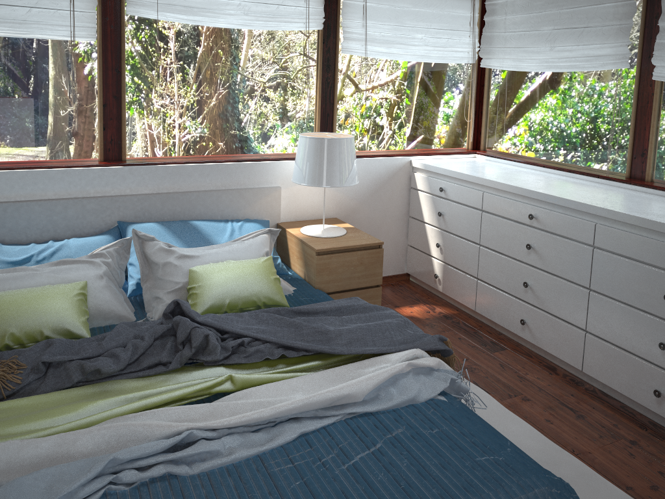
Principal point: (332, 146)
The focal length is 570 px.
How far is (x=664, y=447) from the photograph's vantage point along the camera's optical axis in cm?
229

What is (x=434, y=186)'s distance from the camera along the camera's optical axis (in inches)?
150

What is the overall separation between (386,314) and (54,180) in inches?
74.4

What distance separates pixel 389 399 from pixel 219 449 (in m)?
0.61

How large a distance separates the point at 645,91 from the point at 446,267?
1.58 m

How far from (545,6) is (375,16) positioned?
1.12 m

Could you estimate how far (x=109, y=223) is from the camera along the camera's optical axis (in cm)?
314

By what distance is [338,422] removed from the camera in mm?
1882

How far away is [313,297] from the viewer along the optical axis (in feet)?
9.65

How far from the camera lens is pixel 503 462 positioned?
1712mm

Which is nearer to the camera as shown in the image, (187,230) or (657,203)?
(657,203)

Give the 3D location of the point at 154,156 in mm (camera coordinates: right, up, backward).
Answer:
(-1061, -61, -3373)

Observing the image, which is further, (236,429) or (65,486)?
(236,429)

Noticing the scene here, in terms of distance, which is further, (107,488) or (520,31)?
(520,31)

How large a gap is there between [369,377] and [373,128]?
228 centimetres

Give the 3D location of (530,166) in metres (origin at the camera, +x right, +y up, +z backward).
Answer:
(1.33, -0.13, -3.82)

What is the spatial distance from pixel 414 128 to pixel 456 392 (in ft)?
7.62

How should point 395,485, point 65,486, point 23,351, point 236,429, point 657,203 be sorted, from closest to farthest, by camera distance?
point 65,486
point 395,485
point 236,429
point 23,351
point 657,203

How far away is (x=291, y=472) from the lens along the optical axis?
1631mm

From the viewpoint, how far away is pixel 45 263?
2.64 meters

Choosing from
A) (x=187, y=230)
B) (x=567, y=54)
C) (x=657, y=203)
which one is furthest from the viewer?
(x=567, y=54)

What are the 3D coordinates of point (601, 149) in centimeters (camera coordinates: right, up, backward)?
(165, -2, -346)

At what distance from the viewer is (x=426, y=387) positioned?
205cm
